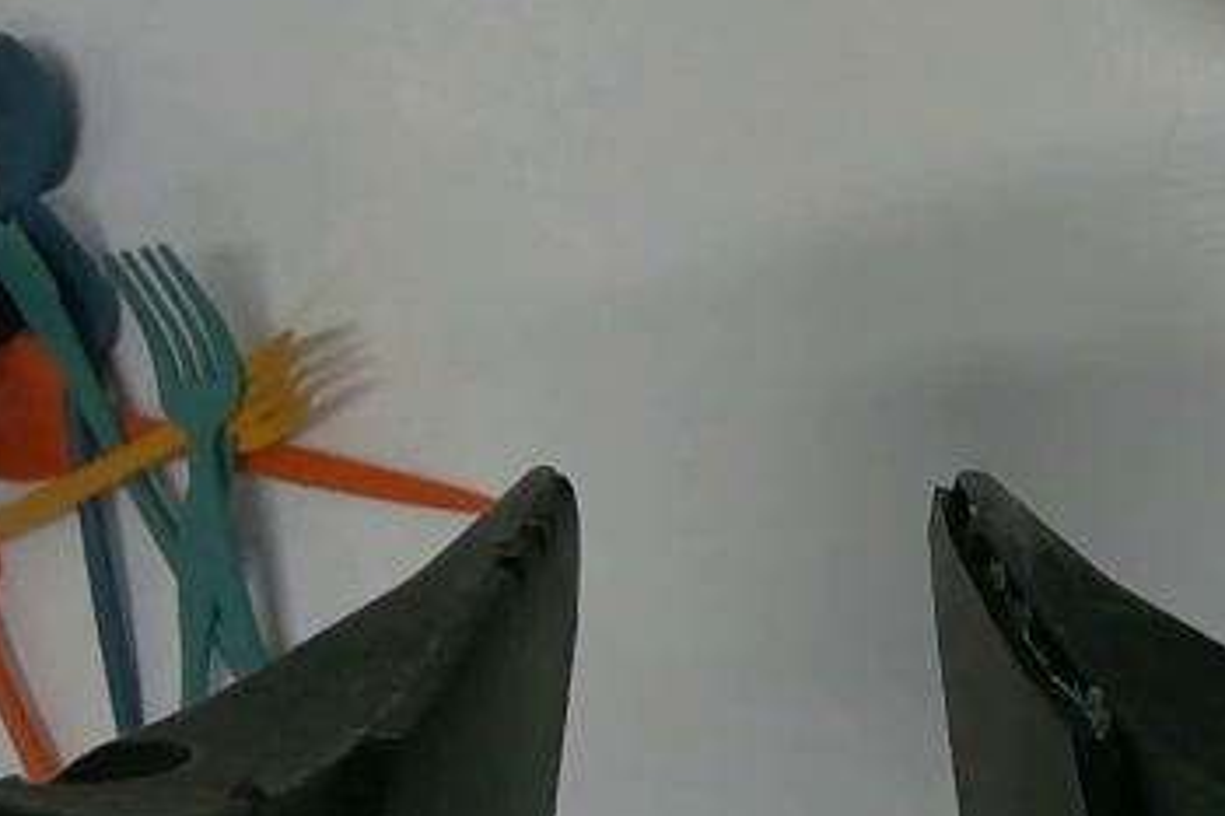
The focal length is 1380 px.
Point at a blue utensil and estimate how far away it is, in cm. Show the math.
Pixel: (190, 344)
Edge pixels: (164, 246), (231, 643)
Size in the image = √((231 − 164)² + (643 − 246)²) = 403 px
Actual size ≈ 10.4 cm
Distance = focal length × actual size / size in the image = 1380 × 10.4 / 403 = 35.6 cm
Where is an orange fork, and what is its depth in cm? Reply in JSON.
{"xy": [29, 733], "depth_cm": 39.1}
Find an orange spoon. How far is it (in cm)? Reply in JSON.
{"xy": [5, 408], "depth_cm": 37.5}
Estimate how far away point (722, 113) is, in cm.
29.5
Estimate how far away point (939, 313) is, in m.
0.277
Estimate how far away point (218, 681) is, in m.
0.359
